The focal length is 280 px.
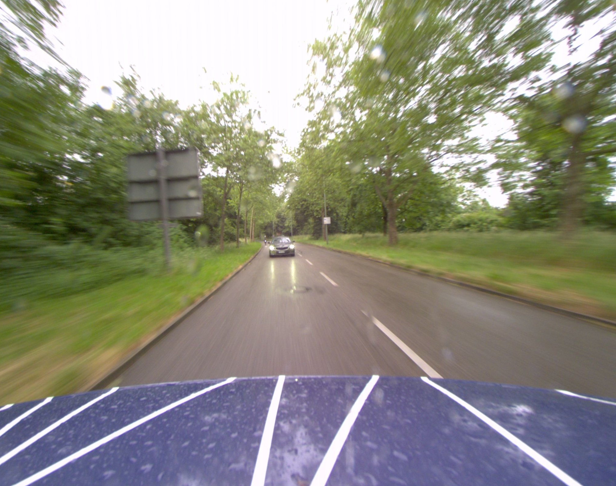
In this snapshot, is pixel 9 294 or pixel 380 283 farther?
pixel 380 283

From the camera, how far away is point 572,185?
10.2 m

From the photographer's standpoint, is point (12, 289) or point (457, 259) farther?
point (457, 259)

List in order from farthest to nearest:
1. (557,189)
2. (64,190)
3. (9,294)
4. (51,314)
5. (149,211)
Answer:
(557,189) > (64,190) > (149,211) > (9,294) > (51,314)

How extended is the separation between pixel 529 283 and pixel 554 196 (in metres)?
21.9

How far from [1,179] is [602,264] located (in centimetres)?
1399

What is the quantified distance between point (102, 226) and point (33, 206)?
97.5 inches

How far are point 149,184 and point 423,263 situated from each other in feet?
35.9

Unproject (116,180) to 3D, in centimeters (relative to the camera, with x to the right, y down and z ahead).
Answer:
(-914, -295, 1231)

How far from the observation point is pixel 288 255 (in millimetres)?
19743

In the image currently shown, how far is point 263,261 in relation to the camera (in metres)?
18.2

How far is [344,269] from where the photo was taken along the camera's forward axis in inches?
515

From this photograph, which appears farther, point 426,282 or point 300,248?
point 300,248

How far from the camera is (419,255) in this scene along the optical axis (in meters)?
15.6

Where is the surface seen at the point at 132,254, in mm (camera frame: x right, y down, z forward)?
(-7520, 518, 11179)

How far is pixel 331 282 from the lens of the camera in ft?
32.4

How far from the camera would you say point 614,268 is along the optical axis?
7.73 metres

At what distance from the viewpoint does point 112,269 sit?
27.0ft

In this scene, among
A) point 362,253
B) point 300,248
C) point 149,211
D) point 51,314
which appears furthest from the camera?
point 300,248

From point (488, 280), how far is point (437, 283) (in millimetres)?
1629

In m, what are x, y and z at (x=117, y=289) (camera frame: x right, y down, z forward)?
(-5.49, 1.33, 7.49)

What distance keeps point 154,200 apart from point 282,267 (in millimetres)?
7132

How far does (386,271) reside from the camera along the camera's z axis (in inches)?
499
